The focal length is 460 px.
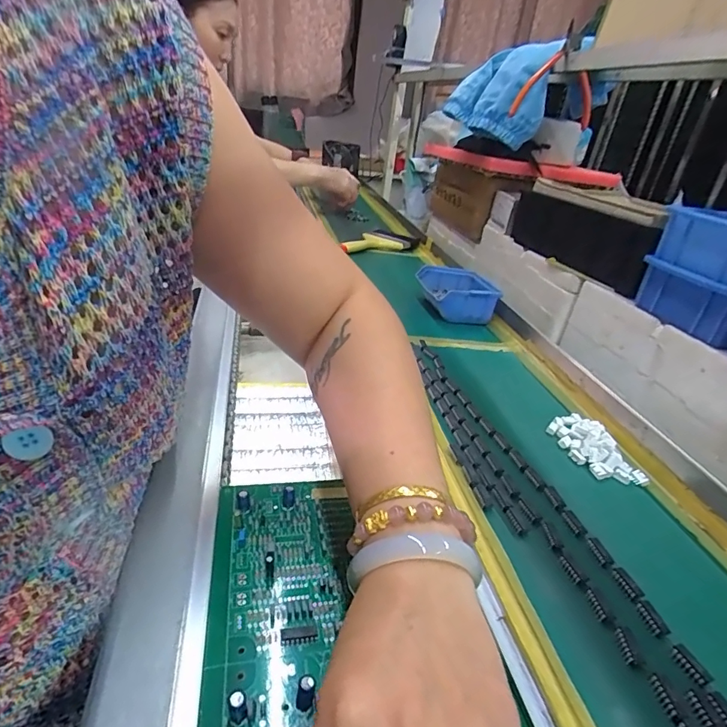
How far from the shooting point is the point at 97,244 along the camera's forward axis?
20.7 cm

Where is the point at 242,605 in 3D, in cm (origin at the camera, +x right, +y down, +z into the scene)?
(-6.8, 13.5, 25.7)

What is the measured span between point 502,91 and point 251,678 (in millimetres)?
886

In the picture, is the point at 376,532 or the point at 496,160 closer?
the point at 376,532

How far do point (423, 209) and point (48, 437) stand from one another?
1152 millimetres

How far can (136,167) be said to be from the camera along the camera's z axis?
0.230 meters

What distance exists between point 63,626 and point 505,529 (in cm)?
25.5

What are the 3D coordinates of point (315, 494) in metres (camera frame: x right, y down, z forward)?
(-0.035, 0.095, 0.334)

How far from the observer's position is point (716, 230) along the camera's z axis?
0.468m

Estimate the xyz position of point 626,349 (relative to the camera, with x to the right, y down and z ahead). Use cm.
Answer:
(31.9, -1.7, 55.7)

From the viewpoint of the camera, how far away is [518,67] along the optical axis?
0.767m

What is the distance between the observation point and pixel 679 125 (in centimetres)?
170.5

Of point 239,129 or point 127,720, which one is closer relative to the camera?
point 127,720

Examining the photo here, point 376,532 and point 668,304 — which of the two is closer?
point 376,532

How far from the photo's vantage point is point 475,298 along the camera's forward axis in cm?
61.3

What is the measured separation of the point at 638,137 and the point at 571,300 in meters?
1.682

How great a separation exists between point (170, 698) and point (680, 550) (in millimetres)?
340

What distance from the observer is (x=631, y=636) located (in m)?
0.249

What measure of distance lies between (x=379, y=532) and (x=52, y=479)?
0.145 metres

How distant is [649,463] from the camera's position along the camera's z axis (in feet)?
1.274

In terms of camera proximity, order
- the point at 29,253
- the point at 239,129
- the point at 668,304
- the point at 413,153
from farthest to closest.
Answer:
the point at 413,153 → the point at 668,304 → the point at 239,129 → the point at 29,253

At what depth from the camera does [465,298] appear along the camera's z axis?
0.611 m

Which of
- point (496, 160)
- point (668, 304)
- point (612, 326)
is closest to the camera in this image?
point (668, 304)
